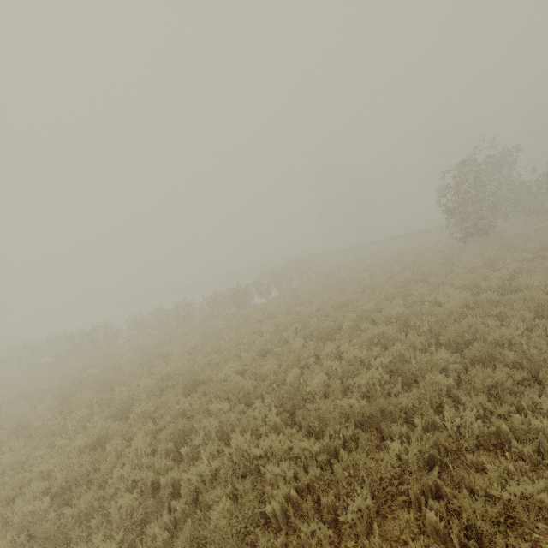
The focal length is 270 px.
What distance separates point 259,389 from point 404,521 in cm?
452

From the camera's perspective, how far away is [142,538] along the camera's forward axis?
4.17m

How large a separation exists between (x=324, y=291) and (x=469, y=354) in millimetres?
10005

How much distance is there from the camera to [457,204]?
18781 millimetres

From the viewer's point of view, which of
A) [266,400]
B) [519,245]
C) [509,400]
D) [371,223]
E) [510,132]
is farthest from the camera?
[510,132]

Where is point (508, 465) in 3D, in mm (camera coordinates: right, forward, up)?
(3142, 3676, -2567)

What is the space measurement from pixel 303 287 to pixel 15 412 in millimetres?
15257

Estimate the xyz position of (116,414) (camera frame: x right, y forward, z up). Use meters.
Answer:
(-4.49, 7.79, -4.01)

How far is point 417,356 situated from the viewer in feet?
21.7

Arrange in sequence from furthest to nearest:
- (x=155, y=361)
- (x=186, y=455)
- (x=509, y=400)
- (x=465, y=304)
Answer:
(x=155, y=361) > (x=465, y=304) > (x=186, y=455) > (x=509, y=400)

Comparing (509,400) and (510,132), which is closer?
(509,400)

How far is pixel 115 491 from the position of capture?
16.7 ft

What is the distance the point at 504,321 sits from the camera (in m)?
7.45

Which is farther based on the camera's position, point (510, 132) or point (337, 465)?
point (510, 132)

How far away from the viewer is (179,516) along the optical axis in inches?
169

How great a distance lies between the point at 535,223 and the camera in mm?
21000

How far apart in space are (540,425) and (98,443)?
8989 millimetres

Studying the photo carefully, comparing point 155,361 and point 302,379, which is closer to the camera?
point 302,379

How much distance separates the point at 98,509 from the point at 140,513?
4.10 feet

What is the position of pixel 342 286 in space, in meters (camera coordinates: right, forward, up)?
(4.27, 17.20, -0.78)

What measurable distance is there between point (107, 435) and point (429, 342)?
8.78 m

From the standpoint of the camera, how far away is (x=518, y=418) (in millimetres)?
4117

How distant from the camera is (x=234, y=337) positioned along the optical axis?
12.5 metres
